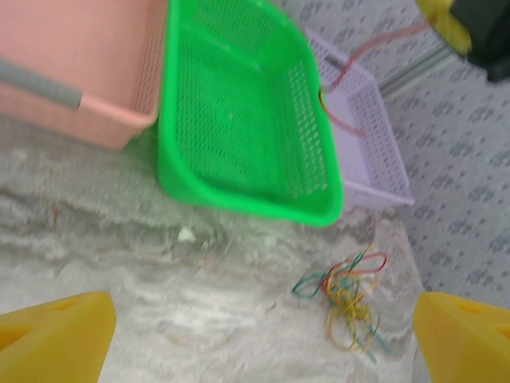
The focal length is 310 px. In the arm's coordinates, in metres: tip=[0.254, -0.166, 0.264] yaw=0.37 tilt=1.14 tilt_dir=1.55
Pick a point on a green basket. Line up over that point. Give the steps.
Green basket: pixel (247, 147)
Where the gripper would land: (71, 355)
Error right in the picture ≈ 0.161 m
Error up in the picture ≈ 0.293 m
Picture right, in the arm's axes = (cos(yaw), sin(yaw)) = (cos(0.37), sin(0.37)) = (0.932, 0.362)
Picture up, in the arm's axes = (-sin(yaw), cos(yaw)) = (-0.362, 0.932)
Move = error right × picture right + error up × picture up = 0.161 × (0.932, 0.362) + 0.293 × (-0.362, 0.932) = (0.044, 0.331) m
Target = tip + move = (0.254, -0.166) + (0.044, 0.331) = (0.298, 0.165) m
Length of the move = √(0.044² + 0.331²) = 0.334 m
Already lined up (within 0.02 m)? 0.334 ≥ 0.02, so no
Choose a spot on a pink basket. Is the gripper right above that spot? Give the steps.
Pink basket: pixel (80, 61)
Where the gripper would land: (71, 355)
Error right in the picture ≈ -0.080 m (measured in the arm's xy plane; from this camera angle, the point appears right of the landing spot)
Error up in the picture ≈ 0.295 m
Picture right, in the arm's axes = (cos(yaw), sin(yaw)) = (cos(0.37), sin(0.37)) = (0.932, 0.362)
Picture up, in the arm's axes = (-sin(yaw), cos(yaw)) = (-0.362, 0.932)
Move = error right × picture right + error up × picture up = -0.080 × (0.932, 0.362) + 0.295 × (-0.362, 0.932) = (-0.181, 0.246) m
Target = tip + move = (0.254, -0.166) + (-0.181, 0.246) = (0.073, 0.080) m
Length of the move = √((-0.181)² + 0.246²) = 0.305 m
Lined up (within 0.02 m)? 0.305 ≥ 0.02, so no
